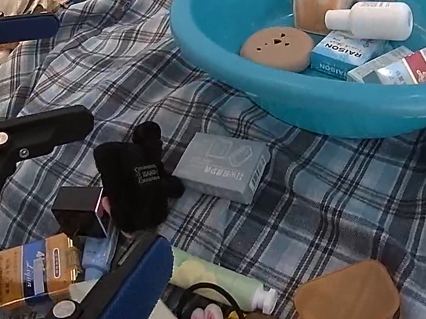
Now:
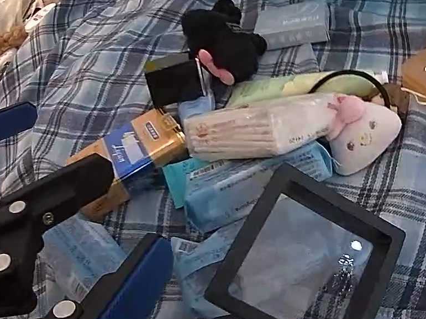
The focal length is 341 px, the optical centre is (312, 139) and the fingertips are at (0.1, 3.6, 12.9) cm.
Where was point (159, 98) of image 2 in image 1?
[68, 229]
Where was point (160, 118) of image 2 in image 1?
[66, 250]
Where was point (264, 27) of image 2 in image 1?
[186, 167]
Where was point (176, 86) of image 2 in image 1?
[85, 220]
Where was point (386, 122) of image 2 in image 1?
out of view
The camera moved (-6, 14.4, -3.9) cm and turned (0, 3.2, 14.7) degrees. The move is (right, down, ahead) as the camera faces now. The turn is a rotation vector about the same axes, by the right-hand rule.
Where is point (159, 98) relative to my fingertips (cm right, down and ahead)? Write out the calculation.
Match in image 1: (68, 229)
Lens distortion: too large to triangulate
Depth ~ 23.1 cm
Right of the camera ~ -11.2 cm
Down from the camera ~ -3.0 cm
Offset = (right, down, depth) - fingertips = (-11.2, -3.0, 23.1) - (0.1, 3.6, 12.9) = (-11.3, -6.6, 10.2) cm
Between the fingers? no
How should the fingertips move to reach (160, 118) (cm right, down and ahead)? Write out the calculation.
Match in image 1: (66, 250)
Lens distortion: too large to triangulate
Depth ~ 22.5 cm
Right of the camera ~ -10.8 cm
Down from the camera ~ -1.5 cm
Offset = (right, down, depth) - fingertips = (-10.8, -1.5, 22.5) - (0.1, 3.6, 12.9) = (-10.9, -5.1, 9.6) cm
Between the fingers? no
